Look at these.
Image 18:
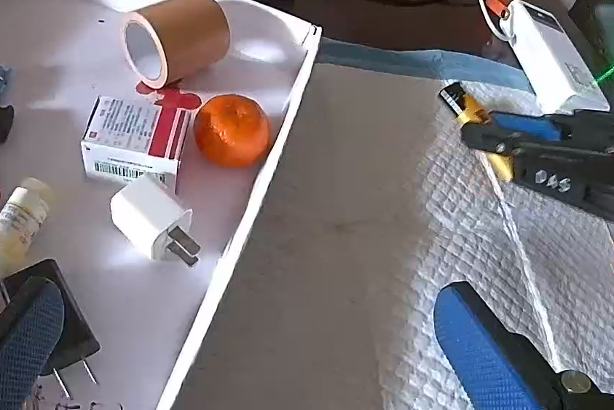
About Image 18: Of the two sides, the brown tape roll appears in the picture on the left.
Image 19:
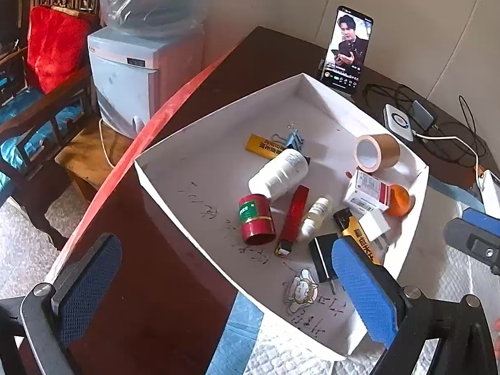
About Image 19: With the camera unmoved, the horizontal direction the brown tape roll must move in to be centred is left.
